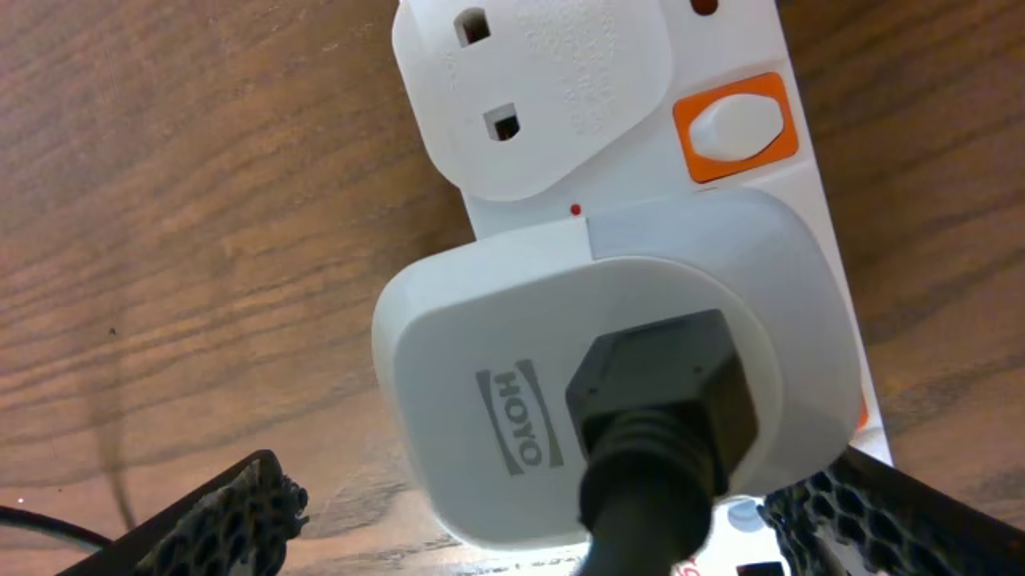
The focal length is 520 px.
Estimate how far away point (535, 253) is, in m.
0.073
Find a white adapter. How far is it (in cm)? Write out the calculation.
Location: (610, 117)
Edge pixels: (380, 299), (820, 189)
Size in the image = sqrt((820 - 380)**2 + (299 - 189)**2) = 454 px
True size ~ 8.1 cm
Distance from the camera = focal length * true size / size in the image = 520 * 8.1 / 454 = 9.3 cm
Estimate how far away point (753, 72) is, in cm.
9.2
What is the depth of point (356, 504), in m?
0.154
